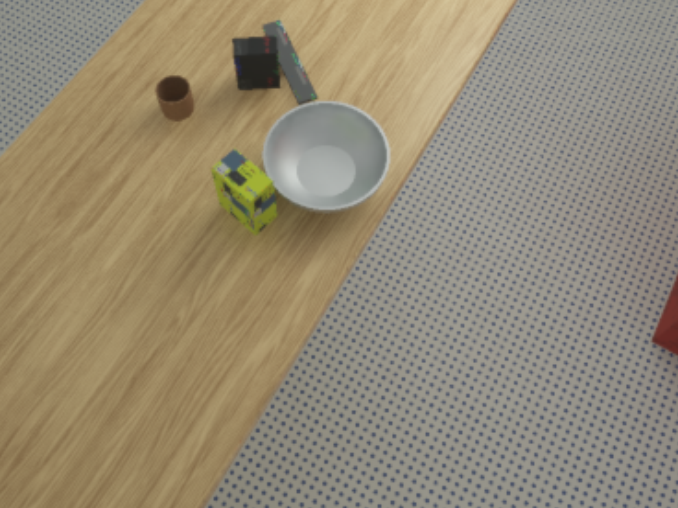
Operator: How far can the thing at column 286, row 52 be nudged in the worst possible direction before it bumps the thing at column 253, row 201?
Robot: Approximately 6.3 inches
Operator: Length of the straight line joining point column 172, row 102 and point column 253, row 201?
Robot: Approximately 10.7 inches
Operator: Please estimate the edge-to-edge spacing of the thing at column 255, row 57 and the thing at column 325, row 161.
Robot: Approximately 2.9 inches
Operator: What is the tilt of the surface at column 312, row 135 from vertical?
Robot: Approximately 58°
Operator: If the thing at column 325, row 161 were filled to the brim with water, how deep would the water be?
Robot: Approximately 1.9 inches
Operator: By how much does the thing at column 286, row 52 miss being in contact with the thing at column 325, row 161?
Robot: Approximately 1.8 inches
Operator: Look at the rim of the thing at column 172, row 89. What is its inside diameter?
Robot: Approximately 1.8 inches
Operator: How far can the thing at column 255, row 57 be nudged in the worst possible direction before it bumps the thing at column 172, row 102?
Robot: Approximately 2.7 inches
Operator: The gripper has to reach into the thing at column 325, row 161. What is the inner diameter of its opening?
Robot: Approximately 6.6 inches
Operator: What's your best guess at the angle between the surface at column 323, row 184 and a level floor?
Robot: Approximately 0°
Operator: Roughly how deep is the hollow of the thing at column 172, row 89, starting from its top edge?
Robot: Approximately 1.8 inches
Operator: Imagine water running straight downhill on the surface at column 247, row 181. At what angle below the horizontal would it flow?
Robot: Approximately 0°
